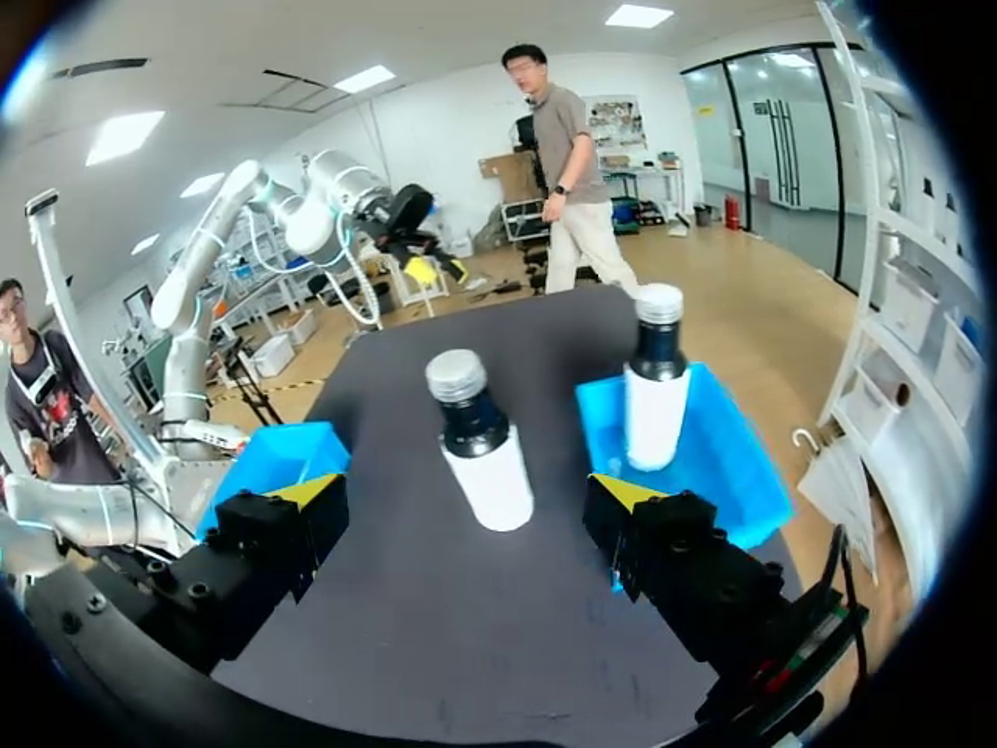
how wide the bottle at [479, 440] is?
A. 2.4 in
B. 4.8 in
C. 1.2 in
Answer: A
